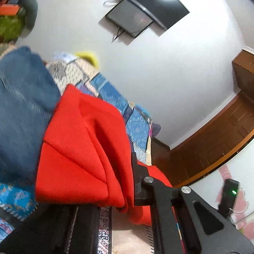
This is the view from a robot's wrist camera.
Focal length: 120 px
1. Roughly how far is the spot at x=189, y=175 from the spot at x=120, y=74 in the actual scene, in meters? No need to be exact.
They're about 1.84 meters apart.
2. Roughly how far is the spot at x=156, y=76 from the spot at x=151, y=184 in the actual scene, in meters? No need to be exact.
They're about 1.39 meters apart.
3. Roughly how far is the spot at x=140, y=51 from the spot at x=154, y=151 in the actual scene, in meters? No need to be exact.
They're about 1.47 meters apart.
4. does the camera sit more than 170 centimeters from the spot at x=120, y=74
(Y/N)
N
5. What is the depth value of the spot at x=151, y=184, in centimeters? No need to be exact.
I'd estimate 7 centimeters.
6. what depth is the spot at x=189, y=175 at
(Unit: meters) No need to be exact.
Estimated at 1.70 meters.
